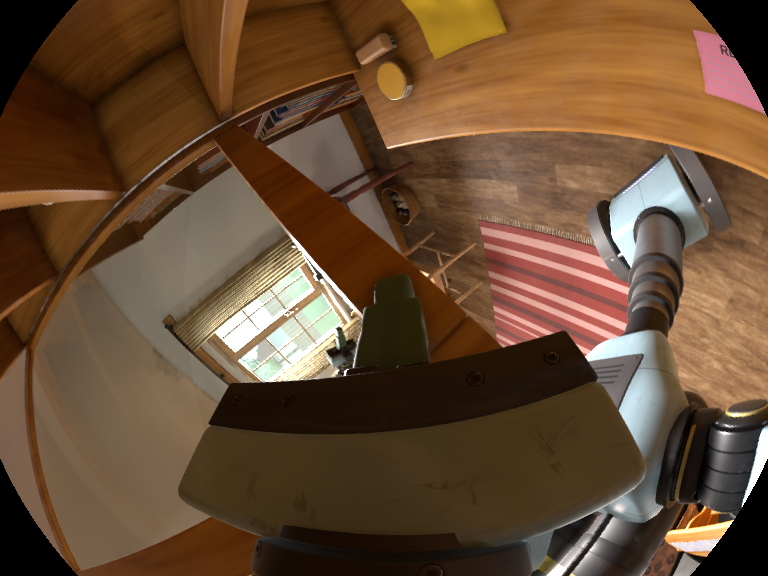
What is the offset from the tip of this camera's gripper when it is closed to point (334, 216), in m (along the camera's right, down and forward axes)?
(-0.047, -0.059, 0.045)

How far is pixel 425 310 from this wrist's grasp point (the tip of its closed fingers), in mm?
23

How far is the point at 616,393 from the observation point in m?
0.202

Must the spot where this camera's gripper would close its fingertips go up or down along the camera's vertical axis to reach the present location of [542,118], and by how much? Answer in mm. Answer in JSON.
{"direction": "up", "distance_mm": 248}

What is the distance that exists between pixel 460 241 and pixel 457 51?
5.596 ft

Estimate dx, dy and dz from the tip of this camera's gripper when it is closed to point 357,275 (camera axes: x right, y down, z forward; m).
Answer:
(-0.025, -0.010, 0.017)

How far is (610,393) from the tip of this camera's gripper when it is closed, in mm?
318

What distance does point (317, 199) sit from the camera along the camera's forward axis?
0.685 feet

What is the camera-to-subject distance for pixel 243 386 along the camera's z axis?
72mm

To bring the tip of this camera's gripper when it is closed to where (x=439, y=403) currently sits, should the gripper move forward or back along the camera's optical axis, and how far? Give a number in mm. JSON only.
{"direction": "back", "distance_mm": 100}

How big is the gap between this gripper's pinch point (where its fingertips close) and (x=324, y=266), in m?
0.056

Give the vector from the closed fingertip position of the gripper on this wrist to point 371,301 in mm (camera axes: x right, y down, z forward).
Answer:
(-15, 7, 7)

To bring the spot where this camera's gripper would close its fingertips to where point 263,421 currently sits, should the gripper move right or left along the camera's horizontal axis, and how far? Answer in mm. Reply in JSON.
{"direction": "left", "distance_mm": 40}

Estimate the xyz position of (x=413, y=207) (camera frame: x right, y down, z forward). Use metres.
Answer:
(0.236, -0.645, 1.950)

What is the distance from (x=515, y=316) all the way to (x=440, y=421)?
6.994ft

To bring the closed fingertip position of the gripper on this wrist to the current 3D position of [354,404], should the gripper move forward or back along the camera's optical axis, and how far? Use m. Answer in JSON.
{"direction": "back", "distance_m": 0.095}

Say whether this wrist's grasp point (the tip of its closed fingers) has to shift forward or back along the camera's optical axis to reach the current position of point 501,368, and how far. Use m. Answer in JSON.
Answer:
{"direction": "back", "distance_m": 0.097}

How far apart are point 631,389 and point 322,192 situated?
416 mm

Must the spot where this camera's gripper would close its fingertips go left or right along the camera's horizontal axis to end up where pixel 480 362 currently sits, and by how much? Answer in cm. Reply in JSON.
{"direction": "right", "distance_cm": 1.7}

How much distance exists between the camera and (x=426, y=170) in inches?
66.00
